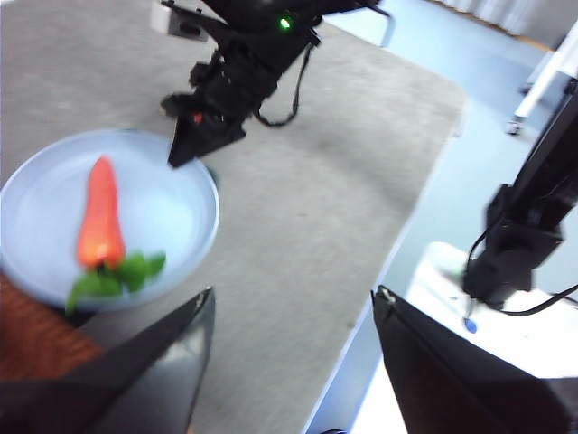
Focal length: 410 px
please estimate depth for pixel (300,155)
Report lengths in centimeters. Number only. 62.7
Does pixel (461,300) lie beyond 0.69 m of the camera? no
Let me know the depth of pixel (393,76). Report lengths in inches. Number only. 32.4
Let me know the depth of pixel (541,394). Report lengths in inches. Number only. 2.2
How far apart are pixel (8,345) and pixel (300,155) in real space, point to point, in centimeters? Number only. 42.6
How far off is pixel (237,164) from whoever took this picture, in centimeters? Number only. 58.7
